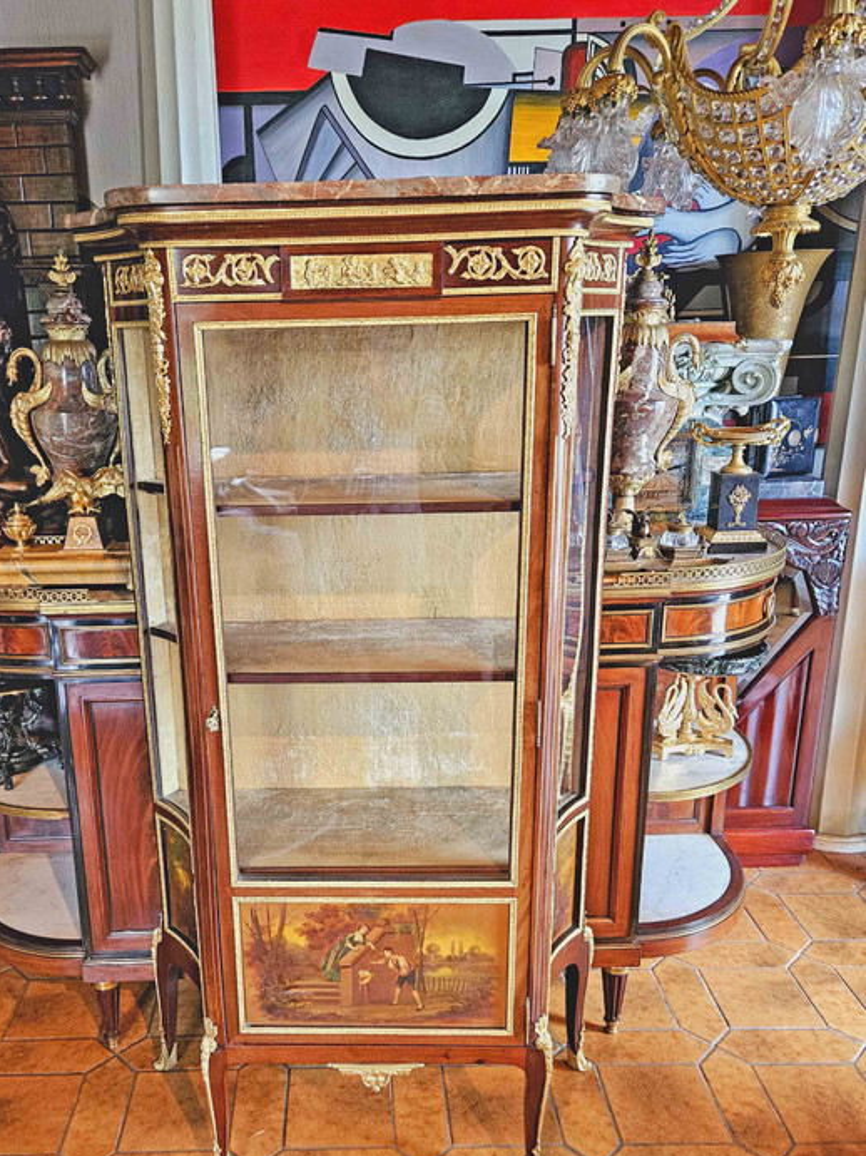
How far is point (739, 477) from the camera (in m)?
2.250
